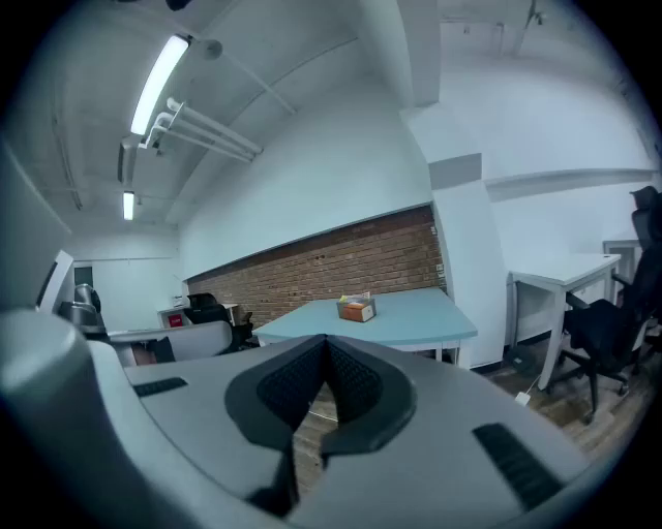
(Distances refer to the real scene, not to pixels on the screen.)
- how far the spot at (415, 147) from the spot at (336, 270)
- They're about 1261 mm apart.
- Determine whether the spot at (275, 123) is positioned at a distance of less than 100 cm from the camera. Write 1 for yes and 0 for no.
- 0
